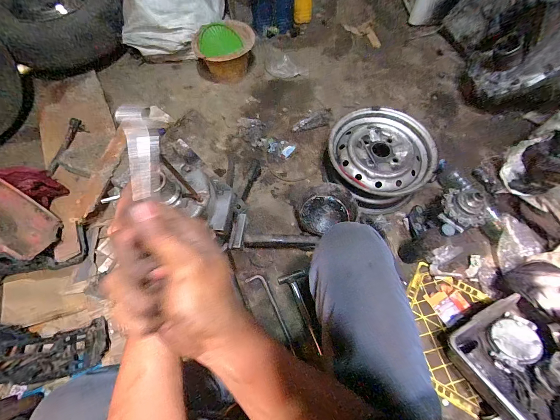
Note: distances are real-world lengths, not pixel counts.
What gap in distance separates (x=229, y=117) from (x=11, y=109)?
85.7 centimetres

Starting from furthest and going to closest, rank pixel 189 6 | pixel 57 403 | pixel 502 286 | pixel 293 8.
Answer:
1. pixel 293 8
2. pixel 189 6
3. pixel 502 286
4. pixel 57 403

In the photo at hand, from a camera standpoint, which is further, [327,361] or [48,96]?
[48,96]

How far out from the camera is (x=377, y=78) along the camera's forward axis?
3.749 feet

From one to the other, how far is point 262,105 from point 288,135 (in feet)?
0.667

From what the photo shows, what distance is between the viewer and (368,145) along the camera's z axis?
88.1 centimetres

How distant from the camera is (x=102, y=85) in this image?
115.0cm

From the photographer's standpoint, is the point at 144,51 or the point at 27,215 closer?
the point at 27,215

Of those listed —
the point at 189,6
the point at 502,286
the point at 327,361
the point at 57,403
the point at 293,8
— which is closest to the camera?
the point at 57,403

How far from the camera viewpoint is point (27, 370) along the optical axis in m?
0.670

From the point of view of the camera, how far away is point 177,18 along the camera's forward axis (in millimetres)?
1064

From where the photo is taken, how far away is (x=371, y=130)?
2.932 feet

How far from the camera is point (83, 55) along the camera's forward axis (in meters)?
1.145

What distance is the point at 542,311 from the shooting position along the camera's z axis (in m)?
0.682

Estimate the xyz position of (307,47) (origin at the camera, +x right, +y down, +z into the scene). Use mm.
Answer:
(138, -813, 1302)

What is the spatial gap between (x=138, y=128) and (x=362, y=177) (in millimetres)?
745

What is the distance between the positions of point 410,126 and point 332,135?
27.2 centimetres

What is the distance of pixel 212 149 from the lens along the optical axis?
1.030 metres

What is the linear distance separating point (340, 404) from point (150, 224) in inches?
14.40

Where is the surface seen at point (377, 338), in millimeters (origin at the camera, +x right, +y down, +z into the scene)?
(138, 182, 369)

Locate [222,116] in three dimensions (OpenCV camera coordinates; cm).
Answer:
(-24.0, -38.8, 108.4)

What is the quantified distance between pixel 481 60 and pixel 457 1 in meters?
0.391

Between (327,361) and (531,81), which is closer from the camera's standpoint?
(327,361)
